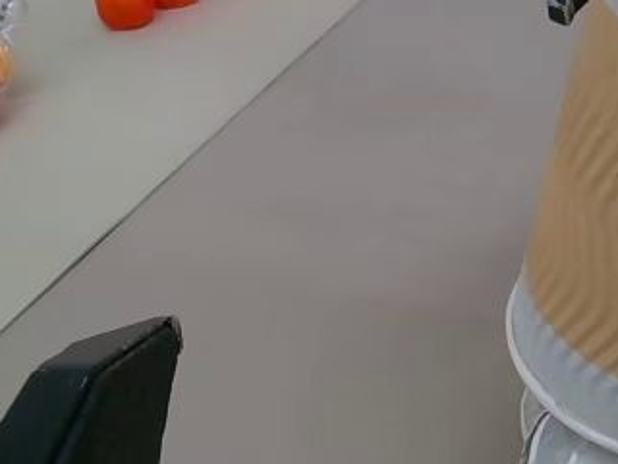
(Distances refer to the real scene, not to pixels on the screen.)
Distance (the spot at pixel <617, 391>, the spot at pixel <425, 161>) = 24.3 centimetres
depth at the spot at pixel <319, 397> = 26.4 centimetres
range the spot at pixel <346, 362> to the spot at pixel <111, 265> = 11.8 centimetres
true distance the spot at pixel <319, 397> to the spot at pixel <280, 101> = 20.2 centimetres
sensor-to-spot at pixel <425, 161> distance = 36.2 centimetres
closest to lens, the spot at pixel <617, 391> or the spot at pixel <280, 101> = the spot at pixel <617, 391>
the spot at pixel <170, 213> distance from viewpoint = 35.6 centimetres
farther from lens, the spot at pixel <111, 265> or the spot at pixel <346, 362> = the spot at pixel <111, 265>
